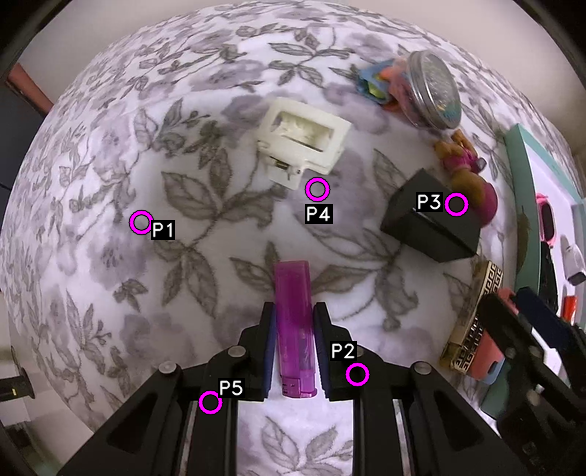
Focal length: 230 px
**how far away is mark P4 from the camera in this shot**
Looks like 0.139 meters.

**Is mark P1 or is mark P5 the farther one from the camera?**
That's mark P1.

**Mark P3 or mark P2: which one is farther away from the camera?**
Mark P3 is deeper.

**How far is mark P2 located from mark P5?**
About 0.052 meters, straight-line.

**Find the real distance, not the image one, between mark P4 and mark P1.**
My estimate is 0.130 meters.

